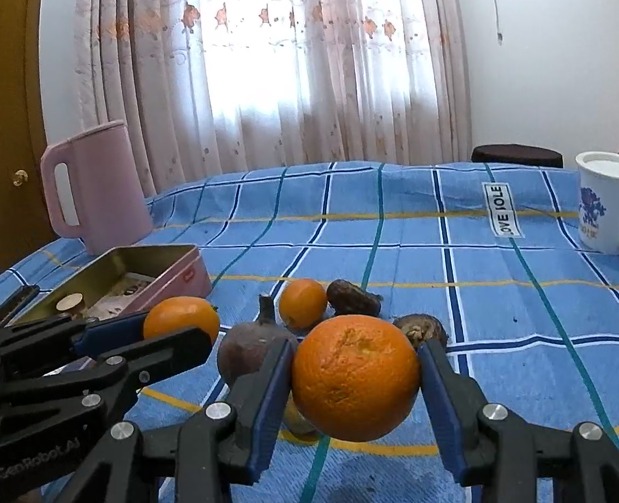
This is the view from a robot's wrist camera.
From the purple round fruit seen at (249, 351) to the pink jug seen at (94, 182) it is 48 cm.
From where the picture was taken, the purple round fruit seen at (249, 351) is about 17 cm away.
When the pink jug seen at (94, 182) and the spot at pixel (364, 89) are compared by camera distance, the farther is the spot at pixel (364, 89).
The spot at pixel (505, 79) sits 189 cm from the camera.
